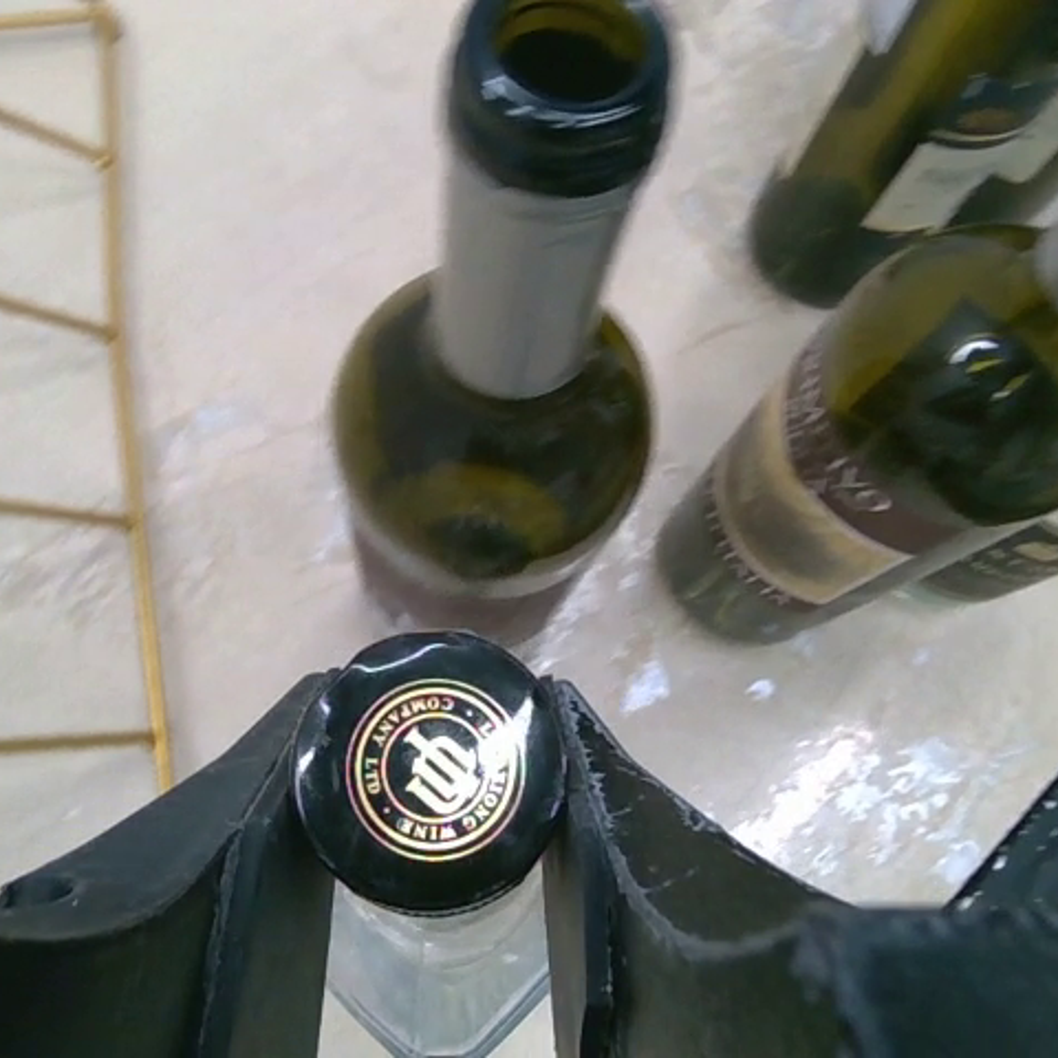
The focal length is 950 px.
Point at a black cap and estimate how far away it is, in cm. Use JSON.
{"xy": [428, 750], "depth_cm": 9.7}
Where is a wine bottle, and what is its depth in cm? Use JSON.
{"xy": [494, 408], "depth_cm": 17.5}
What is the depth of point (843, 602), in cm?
30.7
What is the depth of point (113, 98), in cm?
44.2
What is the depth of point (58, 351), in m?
0.40
